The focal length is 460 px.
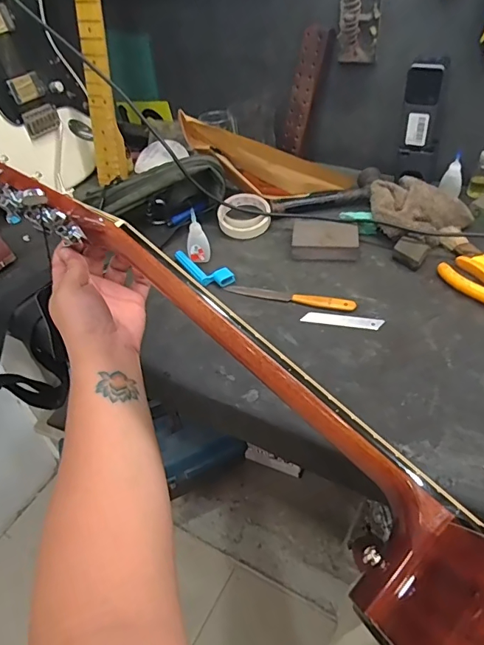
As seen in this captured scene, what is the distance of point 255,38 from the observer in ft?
2.659

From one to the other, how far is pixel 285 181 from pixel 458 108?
298 millimetres

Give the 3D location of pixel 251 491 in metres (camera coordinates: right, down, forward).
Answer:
(0.026, 0.439, 1.184)

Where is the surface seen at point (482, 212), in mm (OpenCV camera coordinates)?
(382, -175, 723)

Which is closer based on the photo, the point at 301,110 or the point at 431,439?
the point at 431,439

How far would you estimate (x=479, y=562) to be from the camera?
275 millimetres

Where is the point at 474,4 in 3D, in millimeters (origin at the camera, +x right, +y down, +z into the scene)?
(323, -442, 635)

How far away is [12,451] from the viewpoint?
112.2cm

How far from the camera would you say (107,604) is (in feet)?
1.014

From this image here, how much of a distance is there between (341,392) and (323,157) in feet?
1.740

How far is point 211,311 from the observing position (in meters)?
0.390

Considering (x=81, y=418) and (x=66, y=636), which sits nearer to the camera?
(x=66, y=636)

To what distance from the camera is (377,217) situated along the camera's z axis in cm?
71.2

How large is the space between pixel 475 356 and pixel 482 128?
414mm

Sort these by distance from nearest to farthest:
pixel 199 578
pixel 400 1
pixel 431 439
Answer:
pixel 431 439
pixel 400 1
pixel 199 578

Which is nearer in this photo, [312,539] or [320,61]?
[320,61]

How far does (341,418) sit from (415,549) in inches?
4.07

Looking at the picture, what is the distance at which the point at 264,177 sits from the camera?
82.2cm

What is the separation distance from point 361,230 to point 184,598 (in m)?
0.909

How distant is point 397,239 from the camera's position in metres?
0.704

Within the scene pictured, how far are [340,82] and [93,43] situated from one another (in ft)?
1.408

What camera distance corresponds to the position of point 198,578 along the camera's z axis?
1.074 metres

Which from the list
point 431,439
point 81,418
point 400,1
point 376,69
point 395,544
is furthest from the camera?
point 376,69
